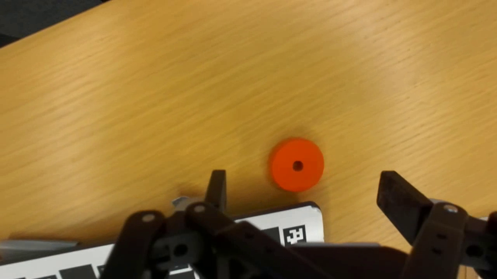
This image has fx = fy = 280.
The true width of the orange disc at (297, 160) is 3.7 cm.
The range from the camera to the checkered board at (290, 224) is 18.7 cm.
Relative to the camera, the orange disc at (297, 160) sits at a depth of 18.9 cm.
